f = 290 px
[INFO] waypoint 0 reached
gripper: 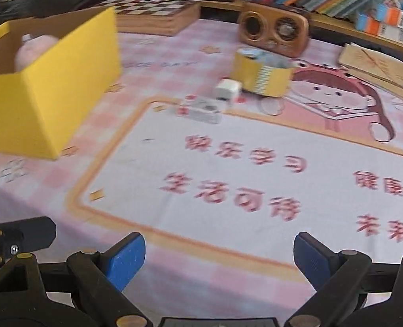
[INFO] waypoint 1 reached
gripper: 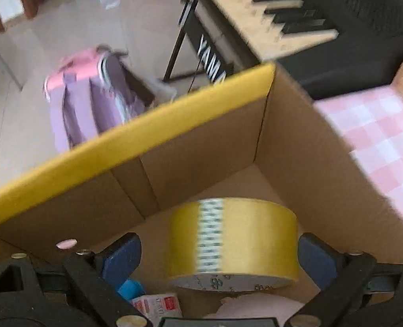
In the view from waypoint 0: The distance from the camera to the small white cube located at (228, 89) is 381 millimeters.
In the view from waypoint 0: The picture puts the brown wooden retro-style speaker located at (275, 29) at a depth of 494 millimeters.
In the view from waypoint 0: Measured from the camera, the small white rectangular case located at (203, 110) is 364 millimeters away.
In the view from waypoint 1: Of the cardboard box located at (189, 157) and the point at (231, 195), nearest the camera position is the cardboard box located at (189, 157).
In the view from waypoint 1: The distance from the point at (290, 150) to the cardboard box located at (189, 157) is 70 millimeters.
